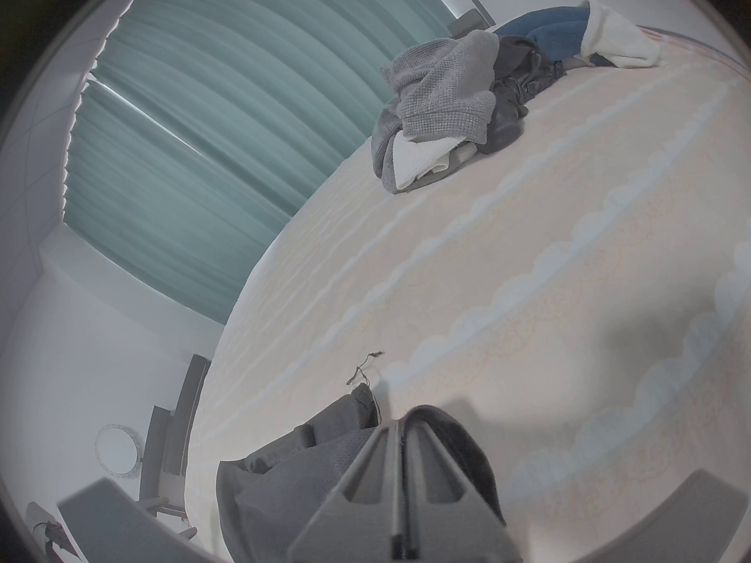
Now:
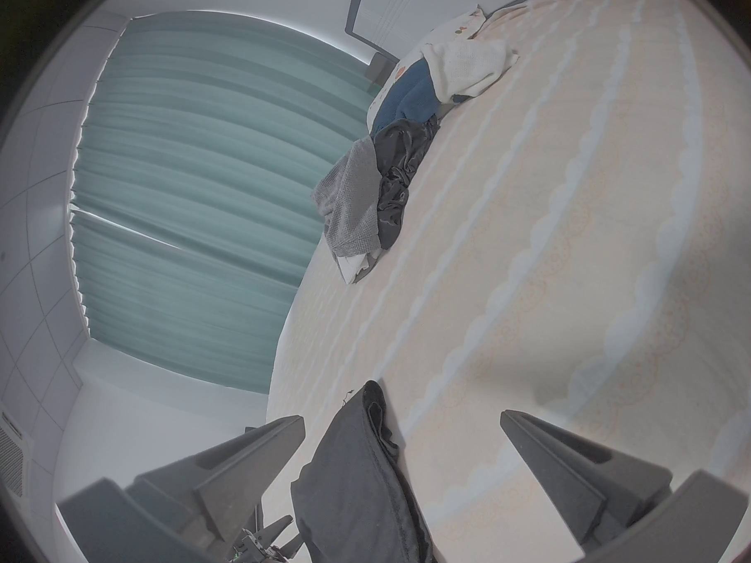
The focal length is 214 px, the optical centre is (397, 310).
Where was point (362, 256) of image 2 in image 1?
[454, 142]
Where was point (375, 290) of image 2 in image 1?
[462, 197]
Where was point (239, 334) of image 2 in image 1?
[212, 251]
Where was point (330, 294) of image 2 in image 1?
[346, 211]
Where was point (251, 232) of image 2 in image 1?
[262, 141]
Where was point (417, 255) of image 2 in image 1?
[574, 163]
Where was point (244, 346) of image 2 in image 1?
[214, 266]
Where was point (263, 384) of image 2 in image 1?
[220, 312]
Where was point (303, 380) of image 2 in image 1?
[272, 316]
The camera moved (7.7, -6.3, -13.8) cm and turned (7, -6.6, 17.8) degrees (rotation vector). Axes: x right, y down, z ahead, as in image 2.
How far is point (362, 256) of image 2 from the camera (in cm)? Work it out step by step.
In image 1: (454, 142)
Lens distortion: too large to triangulate
Depth ≈ 31.2 cm
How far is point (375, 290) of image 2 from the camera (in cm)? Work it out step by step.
In image 1: (462, 197)
Lens distortion: too large to triangulate
Depth ≈ 31.0 cm
